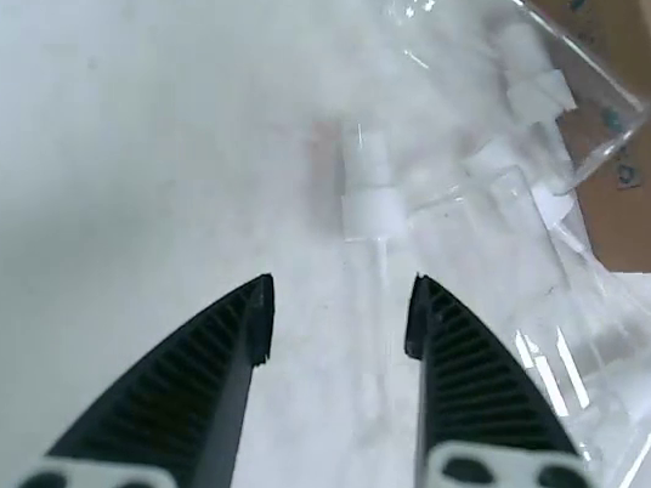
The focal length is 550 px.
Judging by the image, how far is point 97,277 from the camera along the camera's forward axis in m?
0.188

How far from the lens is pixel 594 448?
22.0cm

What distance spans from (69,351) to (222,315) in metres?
0.089

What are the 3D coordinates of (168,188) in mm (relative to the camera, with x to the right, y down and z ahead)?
(-57, -20, 197)

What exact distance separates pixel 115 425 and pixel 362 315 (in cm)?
13.0

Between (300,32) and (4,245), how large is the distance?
0.135 m

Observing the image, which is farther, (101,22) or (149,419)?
(101,22)

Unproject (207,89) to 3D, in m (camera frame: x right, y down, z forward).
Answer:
(-0.045, -0.059, 0.207)

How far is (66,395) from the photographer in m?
0.181

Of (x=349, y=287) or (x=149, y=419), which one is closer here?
(x=149, y=419)

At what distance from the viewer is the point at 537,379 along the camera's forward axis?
0.723 feet

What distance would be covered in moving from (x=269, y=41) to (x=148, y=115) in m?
0.056

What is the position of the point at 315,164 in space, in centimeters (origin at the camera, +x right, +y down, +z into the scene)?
(-0.4, -3.1, 21.3)

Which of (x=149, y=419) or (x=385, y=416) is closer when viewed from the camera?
(x=149, y=419)

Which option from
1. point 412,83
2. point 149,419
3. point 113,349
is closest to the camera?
point 149,419

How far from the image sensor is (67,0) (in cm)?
19.9

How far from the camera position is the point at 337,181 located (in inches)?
8.42

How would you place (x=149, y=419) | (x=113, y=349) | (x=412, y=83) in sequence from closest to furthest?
(x=149, y=419) < (x=113, y=349) < (x=412, y=83)

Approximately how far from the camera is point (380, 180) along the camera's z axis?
21.8 centimetres

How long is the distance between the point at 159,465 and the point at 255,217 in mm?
130

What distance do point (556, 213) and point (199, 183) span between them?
14.7 centimetres

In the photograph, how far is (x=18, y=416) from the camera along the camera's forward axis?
0.176m

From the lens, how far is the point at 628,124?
0.206 metres
